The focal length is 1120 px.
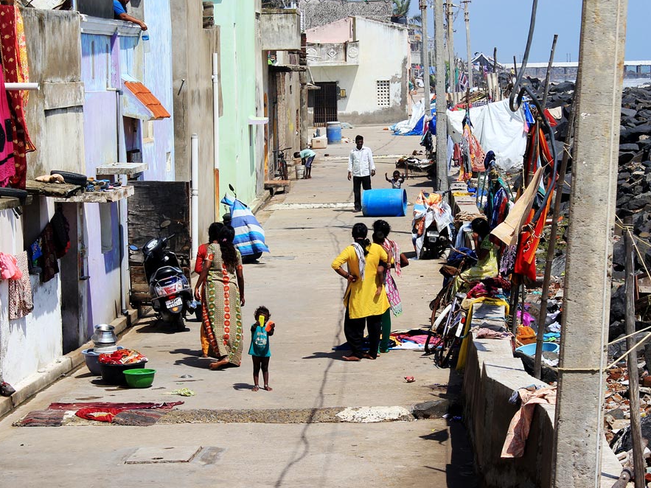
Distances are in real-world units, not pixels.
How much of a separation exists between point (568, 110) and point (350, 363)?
29099 mm

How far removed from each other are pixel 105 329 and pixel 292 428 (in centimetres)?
337

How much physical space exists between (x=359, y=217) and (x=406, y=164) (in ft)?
40.1

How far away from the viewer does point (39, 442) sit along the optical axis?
968cm

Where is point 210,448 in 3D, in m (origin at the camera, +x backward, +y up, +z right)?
(-9.51, -1.74, -0.98)

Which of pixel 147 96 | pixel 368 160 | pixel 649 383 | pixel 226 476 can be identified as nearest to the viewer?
pixel 226 476

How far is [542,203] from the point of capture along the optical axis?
32.0 feet

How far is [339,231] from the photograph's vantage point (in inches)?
992

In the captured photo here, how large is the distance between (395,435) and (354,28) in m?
60.7

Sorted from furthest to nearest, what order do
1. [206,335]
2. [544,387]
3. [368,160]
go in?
[368,160], [206,335], [544,387]

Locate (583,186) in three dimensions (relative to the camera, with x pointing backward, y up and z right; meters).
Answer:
(-5.93, 0.30, 1.35)

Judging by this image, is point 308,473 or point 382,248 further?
point 382,248

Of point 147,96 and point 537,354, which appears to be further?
point 147,96

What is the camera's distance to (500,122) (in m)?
33.6

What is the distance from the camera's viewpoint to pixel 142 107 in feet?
54.5

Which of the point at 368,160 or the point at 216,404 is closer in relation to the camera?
the point at 216,404

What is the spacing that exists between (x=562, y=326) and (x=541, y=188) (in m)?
4.47

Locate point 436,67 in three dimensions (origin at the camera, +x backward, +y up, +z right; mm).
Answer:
(-29475, 4622, 2890)

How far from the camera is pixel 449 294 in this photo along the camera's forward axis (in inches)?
503

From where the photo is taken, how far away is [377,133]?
62042 mm

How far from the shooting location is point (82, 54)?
1410 cm

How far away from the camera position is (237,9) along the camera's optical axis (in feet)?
95.2

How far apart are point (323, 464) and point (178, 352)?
16.9 ft
